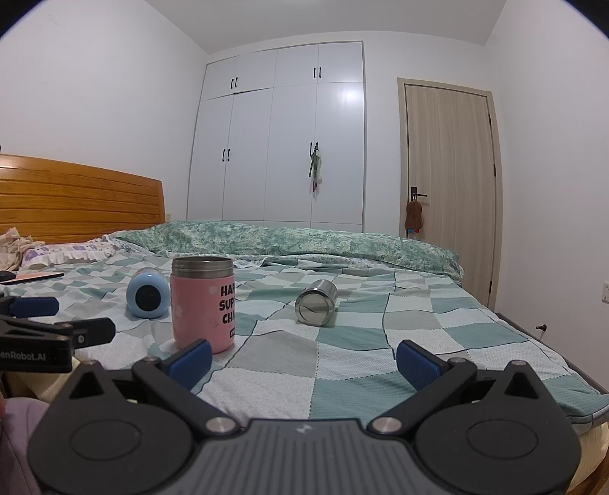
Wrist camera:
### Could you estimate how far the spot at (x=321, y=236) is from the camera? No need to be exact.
Approximately 1.2m

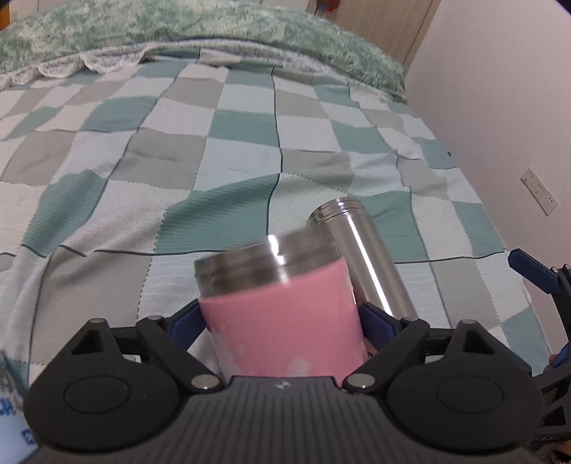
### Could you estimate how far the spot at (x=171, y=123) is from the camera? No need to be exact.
Approximately 0.3m

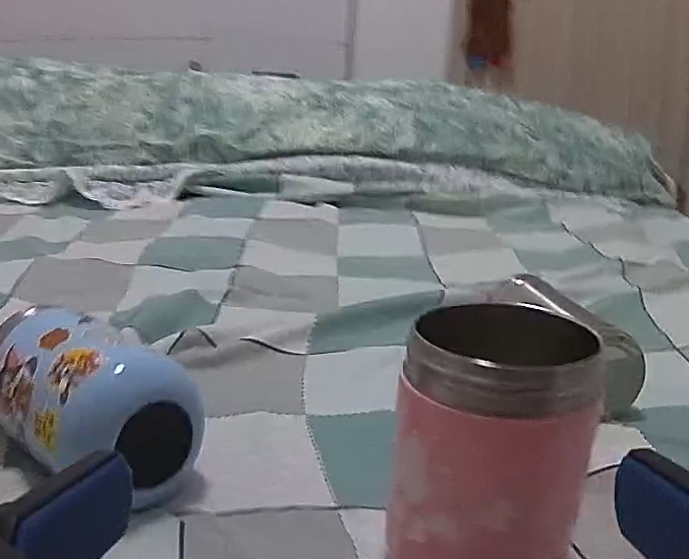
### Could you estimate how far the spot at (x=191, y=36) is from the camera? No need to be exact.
Approximately 2.2m

